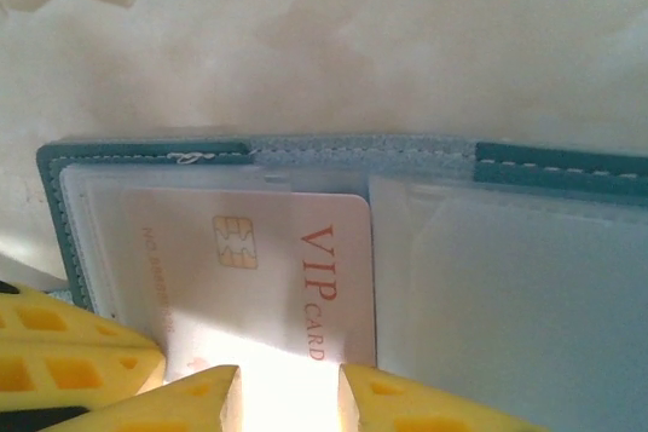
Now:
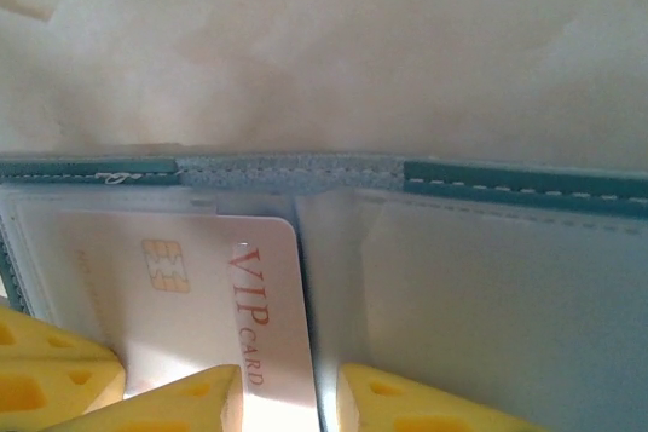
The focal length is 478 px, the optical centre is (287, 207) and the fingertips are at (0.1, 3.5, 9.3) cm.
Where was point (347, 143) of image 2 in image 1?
[422, 124]
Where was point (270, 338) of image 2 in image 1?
[335, 313]
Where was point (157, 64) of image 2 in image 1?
[236, 49]
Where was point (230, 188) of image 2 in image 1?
[303, 167]
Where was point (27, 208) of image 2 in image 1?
[96, 186]
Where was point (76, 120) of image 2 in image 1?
[150, 103]
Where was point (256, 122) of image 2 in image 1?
[333, 105]
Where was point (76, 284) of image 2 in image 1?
[143, 261]
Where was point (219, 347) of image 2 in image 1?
[283, 323]
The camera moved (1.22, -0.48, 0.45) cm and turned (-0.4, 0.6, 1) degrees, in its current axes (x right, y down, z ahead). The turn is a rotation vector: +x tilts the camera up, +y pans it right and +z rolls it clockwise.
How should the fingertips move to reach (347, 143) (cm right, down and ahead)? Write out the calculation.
In image 1: (422, 124)
Lens distortion: small
Without the rotation = (422, 124) rotated by (0.4, -0.6, -1) degrees = (415, 119)
Parallax in x = 415 - 347 = 68 px
Pixels from centre = 415 - 287 = 128 px
Depth = (focal length * move right - pixels from centre * move ahead) / parallax = (478 * 1.22 - 128 * 0.45) / 68 = (583.16 - 57.6) / 68 = 525.56 / 68 = 7.7 cm
Right of the camera = (x - centre x) * depth / focal length = (347 - 287) * 7.7 / 478 = 1.0 cm
Down from the camera = (y - centre y) * depth / focal length = (143 - 207) * 7.7 / 478 = -1.0 cm
From the fingertips = (right, down, depth) - fingertips = (1.0, -1.0, 7.7) - (0.1, 3.5, 9.3) = (0.9, -4.5, -1.6) cm
Between the fingers? no
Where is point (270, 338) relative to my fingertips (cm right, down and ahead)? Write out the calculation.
In image 1: (335, 313)
Lens distortion: small
Without the rotation = (335, 313) rotated by (0.4, -0.6, -1) degrees = (332, 309)
Parallax in x = 332 - 270 = 62 px
Pixels from centre = 332 - 287 = 45 px
Depth = (focal length * move right - pixels from centre * move ahead) / parallax = (478 * 1.22 - 45 * 0.45) / 62 = (583.16 - 20.25) / 62 = 562.91 / 62 = 9.1 cm
Right of the camera = (x - centre x) * depth / focal length = (270 - 287) * 9.1 / 478 = -0.3 cm
Down from the camera = (y - centre y) * depth / focal length = (338 - 207) * 9.1 / 478 = 2.5 cm
From the fingertips = (right, down, depth) - fingertips = (-0.3, 2.5, 9.1) - (0.1, 3.5, 9.3) = (-0.4, -1.0, -0.2) cm
Between the fingers? maybe
